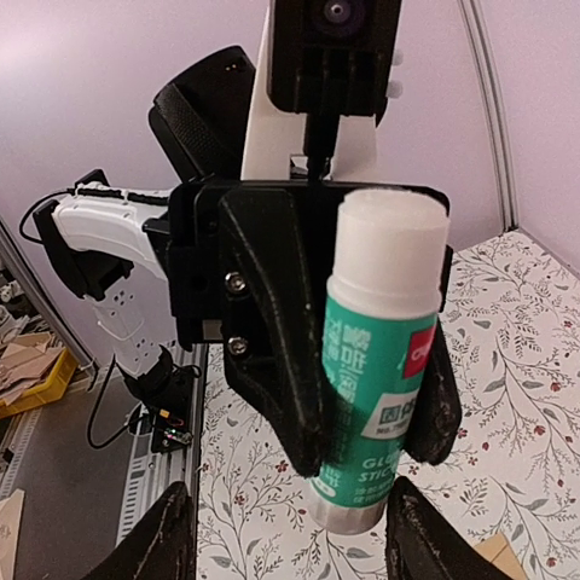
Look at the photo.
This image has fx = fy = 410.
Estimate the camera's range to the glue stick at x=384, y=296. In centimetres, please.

6.0

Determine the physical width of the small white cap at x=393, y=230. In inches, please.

0.7

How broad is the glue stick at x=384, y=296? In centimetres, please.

1.8

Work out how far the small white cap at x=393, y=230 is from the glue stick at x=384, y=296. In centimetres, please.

1.0

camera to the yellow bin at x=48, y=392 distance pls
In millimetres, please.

852

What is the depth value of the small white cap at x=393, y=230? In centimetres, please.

5.6

